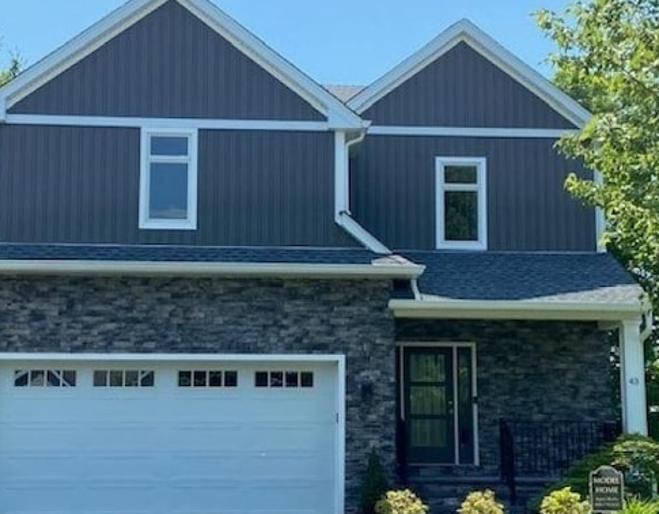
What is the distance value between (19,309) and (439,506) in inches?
248

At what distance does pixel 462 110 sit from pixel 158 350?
6.83 meters

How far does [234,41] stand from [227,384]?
5093 millimetres

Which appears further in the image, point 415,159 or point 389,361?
point 415,159

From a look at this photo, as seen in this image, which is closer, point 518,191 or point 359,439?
point 359,439

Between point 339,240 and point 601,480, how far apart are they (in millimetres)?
5111

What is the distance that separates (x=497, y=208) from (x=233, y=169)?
15.4 ft

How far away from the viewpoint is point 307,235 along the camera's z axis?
1497cm

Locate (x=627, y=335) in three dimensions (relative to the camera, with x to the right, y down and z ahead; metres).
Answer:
(4.28, 1.12, 14.78)

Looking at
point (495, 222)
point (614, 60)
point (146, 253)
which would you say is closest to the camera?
point (614, 60)

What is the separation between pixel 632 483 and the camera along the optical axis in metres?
13.5

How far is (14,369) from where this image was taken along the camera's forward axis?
13.9 meters

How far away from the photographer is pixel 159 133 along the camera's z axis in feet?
49.6

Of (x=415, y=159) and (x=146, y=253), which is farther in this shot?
(x=415, y=159)

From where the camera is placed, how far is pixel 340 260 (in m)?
14.2

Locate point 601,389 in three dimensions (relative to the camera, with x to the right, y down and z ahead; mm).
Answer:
(4241, 2067, 16027)

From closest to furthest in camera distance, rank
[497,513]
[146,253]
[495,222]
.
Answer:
[497,513], [146,253], [495,222]

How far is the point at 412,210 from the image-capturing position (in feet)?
56.1

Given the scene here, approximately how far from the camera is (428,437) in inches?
635

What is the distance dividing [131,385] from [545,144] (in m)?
8.04

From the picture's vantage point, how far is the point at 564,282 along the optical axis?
15.6 meters

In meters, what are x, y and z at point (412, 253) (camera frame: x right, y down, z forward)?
(1.36, -0.06, 16.84)

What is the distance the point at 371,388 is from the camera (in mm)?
13952
